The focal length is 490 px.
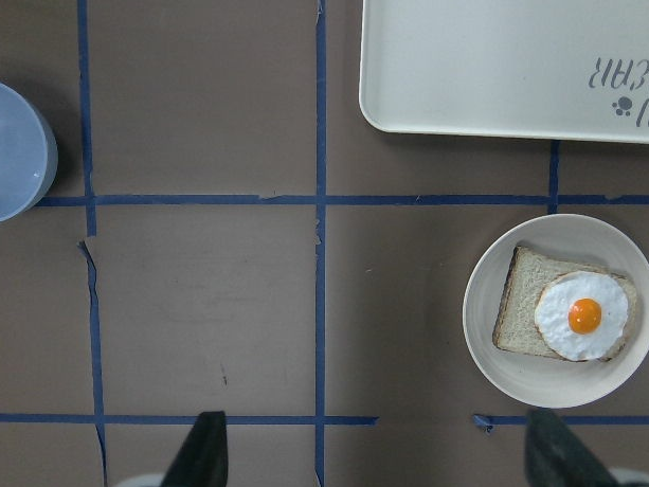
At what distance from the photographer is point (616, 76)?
0.491m

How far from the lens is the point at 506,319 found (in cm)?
50.0

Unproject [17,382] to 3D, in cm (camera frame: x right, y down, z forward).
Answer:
(-33.6, 15.2, 54.0)

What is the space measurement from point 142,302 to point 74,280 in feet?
0.248

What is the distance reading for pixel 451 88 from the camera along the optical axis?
496mm

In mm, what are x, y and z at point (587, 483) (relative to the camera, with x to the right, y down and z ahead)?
(60, 54, 109)

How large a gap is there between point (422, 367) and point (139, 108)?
40.4 cm

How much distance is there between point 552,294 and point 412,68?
0.270 m

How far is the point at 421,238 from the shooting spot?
0.514 m

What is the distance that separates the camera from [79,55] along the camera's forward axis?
1.657ft

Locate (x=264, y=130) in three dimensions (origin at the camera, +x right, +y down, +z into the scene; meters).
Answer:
(-0.062, -0.116, 0.507)

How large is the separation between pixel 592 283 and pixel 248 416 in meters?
0.387

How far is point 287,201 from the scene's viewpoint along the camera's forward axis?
0.514 meters

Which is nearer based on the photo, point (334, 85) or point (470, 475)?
point (334, 85)

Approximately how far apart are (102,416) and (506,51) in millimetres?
578

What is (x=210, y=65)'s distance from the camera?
502 mm

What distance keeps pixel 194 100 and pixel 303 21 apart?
136 mm

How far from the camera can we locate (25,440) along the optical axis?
21.51 inches

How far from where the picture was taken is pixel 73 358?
0.536 metres

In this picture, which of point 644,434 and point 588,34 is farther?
point 644,434
